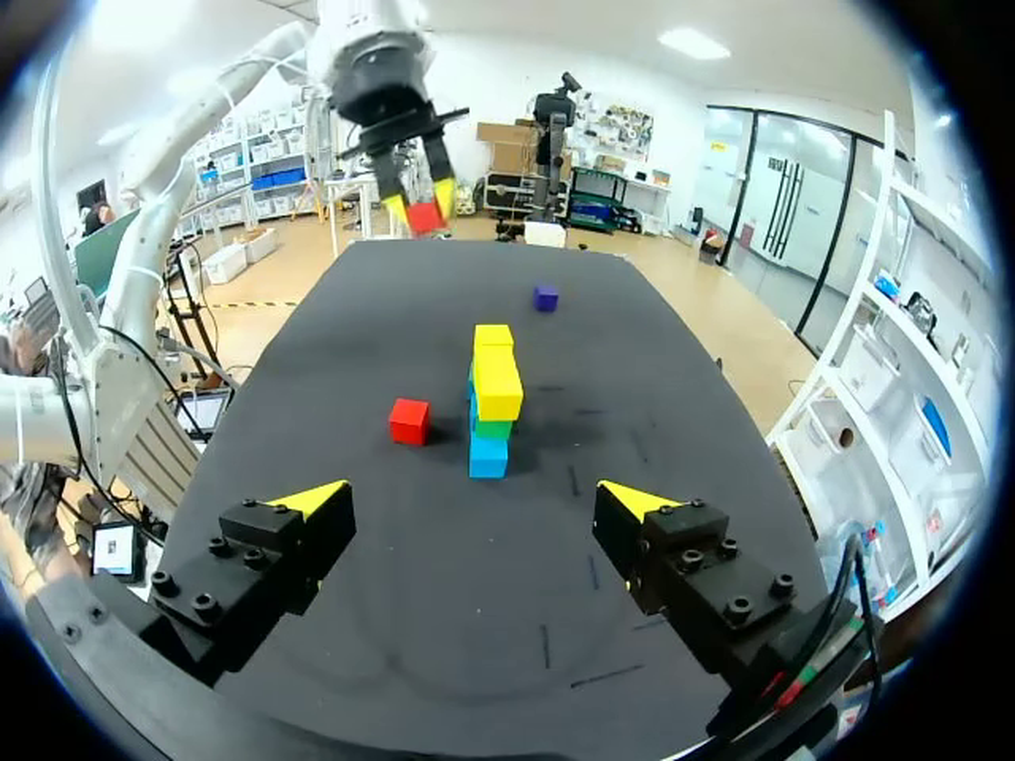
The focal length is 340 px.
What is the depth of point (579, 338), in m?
0.469
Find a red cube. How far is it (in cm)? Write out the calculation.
Location: (409, 416)
Edge pixels: (406, 442), (410, 400)
Size in the image = √((410 − 406)² + (442 − 400)²) = 42 px
Real size ≈ 4.0 cm
Distance = focal length × real size ÷ size in the image = 340 × 4.0 ÷ 42 = 32.4 cm
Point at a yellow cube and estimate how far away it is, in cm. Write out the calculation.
Location: (498, 381)
Edge pixels: (474, 383), (520, 383)
Size in the image = 520 − 474 = 46 px
Real size ≈ 3.4 cm
Distance = focal length × real size ÷ size in the image = 340 × 3.4 ÷ 46 = 25.1 cm
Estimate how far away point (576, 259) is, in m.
0.717
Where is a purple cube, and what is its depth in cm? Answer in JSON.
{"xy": [547, 294], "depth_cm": 50.5}
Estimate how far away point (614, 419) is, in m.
0.351
